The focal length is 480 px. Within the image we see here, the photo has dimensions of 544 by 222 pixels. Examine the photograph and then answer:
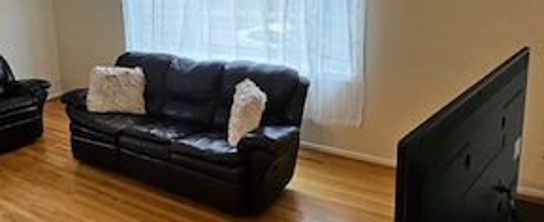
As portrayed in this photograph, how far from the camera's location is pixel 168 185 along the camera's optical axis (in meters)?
3.41

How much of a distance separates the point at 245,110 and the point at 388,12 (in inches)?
50.8

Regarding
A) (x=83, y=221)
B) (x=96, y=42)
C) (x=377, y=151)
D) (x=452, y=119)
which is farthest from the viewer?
(x=96, y=42)

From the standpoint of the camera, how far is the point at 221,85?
147 inches

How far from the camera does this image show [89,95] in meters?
3.92

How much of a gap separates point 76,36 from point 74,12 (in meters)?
0.30

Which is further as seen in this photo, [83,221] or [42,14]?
[42,14]

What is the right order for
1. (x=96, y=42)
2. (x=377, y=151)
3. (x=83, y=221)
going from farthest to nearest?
(x=96, y=42)
(x=377, y=151)
(x=83, y=221)

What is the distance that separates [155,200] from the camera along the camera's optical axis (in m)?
3.37

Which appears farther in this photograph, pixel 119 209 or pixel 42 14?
pixel 42 14

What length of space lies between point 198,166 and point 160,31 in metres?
1.90

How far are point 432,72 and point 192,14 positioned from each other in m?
2.05

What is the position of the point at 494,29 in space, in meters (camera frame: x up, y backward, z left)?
(0.55, -3.41, -1.39)

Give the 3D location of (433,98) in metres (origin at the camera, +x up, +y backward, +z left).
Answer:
(0.11, -3.76, -1.11)

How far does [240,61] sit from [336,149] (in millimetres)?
1100

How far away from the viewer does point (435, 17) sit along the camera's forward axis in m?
3.56

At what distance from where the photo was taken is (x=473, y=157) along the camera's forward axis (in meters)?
1.09

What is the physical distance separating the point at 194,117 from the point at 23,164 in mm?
1570

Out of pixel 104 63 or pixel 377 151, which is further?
pixel 104 63

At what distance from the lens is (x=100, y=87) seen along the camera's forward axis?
3.87 meters

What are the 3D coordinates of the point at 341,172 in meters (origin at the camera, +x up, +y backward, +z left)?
(-0.45, -3.91, -0.49)

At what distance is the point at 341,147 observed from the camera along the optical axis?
4.20m

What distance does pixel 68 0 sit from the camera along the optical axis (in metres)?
5.30
